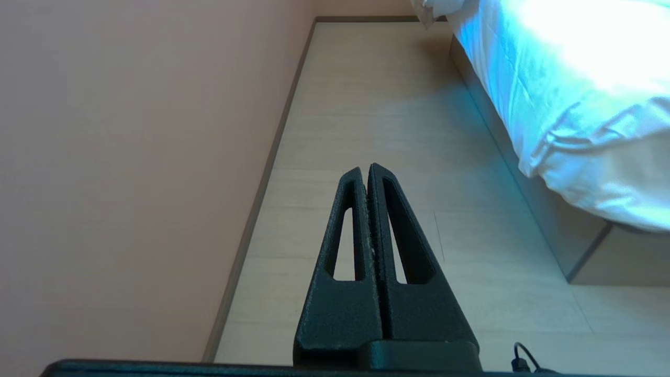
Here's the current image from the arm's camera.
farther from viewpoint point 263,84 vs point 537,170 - Point 263,84.
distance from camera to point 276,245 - 1006 mm.
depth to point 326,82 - 1765 mm.
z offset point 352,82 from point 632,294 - 901 mm.
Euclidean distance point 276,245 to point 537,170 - 699 mm.
